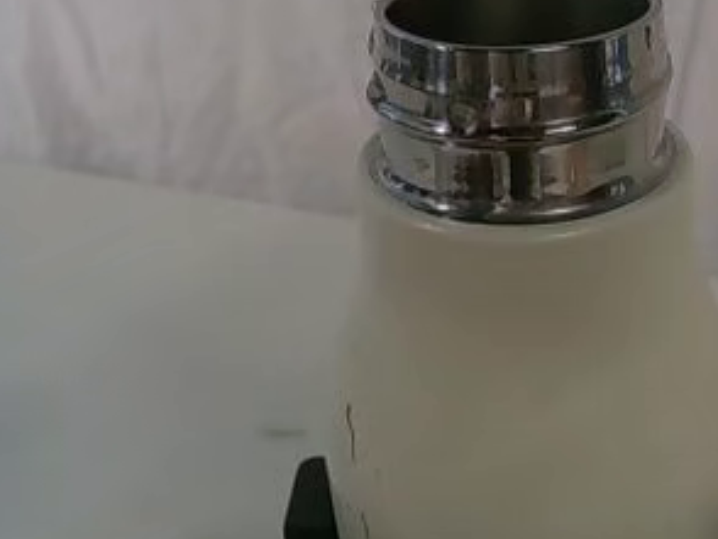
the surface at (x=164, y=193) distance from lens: 0.58 m.
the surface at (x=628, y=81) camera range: 0.12 m.
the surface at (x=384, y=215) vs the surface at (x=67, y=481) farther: The surface at (x=67, y=481).
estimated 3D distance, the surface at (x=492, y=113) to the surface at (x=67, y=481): 0.31 m.
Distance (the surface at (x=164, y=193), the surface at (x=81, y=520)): 0.25 m.
